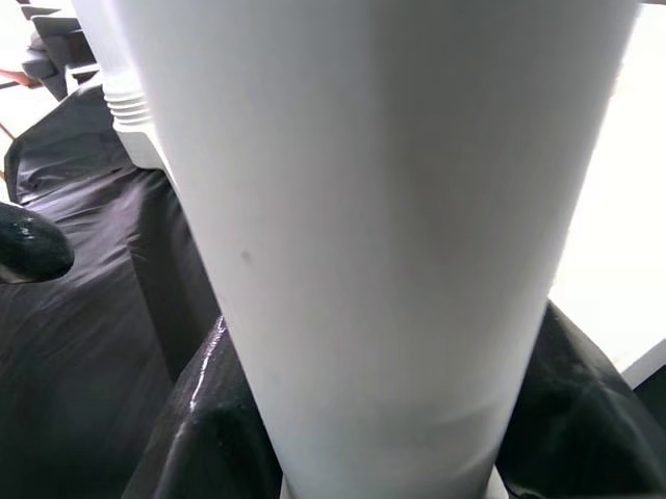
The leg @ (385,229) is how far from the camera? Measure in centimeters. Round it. 4 centimeters
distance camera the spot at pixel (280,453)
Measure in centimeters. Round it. 6 centimeters
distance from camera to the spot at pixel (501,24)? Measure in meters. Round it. 0.03 meters
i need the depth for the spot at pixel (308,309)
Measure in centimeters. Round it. 5 centimeters
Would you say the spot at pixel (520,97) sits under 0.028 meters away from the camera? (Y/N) N
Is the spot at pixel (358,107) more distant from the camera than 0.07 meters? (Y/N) N
